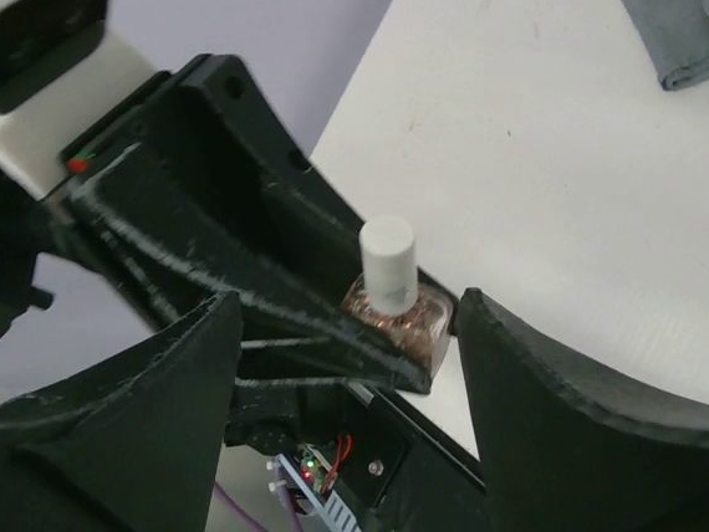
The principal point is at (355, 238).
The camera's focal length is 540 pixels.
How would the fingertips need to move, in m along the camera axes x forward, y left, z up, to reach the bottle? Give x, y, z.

(0.013, -0.011, -0.001)

